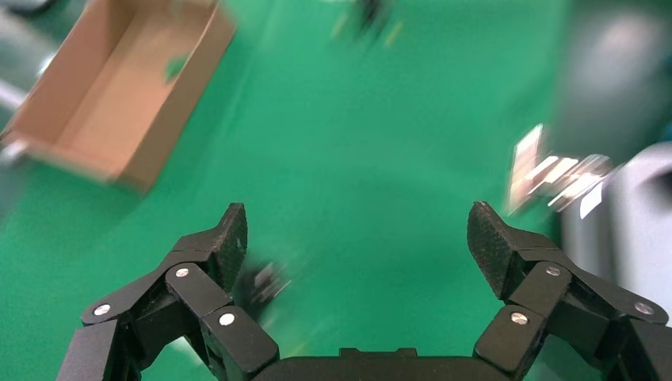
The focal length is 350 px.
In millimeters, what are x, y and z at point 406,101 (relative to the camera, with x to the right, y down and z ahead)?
(76, -102, 378)

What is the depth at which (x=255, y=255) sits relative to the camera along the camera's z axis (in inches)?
13.84

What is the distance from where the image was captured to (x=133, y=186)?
0.38 meters

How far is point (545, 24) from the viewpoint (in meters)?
0.38

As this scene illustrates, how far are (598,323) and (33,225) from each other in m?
0.54

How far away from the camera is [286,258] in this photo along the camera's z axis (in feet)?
1.13

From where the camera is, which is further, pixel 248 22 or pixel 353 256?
pixel 248 22

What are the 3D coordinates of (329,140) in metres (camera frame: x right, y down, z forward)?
(-0.008, -0.060, 0.378)

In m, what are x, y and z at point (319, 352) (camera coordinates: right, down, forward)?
(-0.016, 0.144, 0.315)

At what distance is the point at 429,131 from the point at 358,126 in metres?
0.07

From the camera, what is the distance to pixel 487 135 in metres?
0.35

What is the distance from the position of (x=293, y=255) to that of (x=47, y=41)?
6.902 feet

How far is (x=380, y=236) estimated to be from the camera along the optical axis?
1.110 ft

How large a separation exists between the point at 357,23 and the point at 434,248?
11.16 inches

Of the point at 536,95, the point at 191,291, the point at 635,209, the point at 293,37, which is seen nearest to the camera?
the point at 191,291

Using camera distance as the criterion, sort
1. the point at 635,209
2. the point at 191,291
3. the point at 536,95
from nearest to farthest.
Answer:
1. the point at 191,291
2. the point at 635,209
3. the point at 536,95

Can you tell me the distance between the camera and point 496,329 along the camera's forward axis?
0.269 feet

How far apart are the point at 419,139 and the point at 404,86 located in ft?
0.22

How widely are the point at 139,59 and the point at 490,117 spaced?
0.45 m

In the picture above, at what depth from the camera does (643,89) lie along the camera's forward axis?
343mm

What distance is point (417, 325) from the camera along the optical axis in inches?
12.23

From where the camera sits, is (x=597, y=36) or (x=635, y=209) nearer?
(x=635, y=209)

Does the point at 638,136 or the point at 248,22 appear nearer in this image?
the point at 638,136
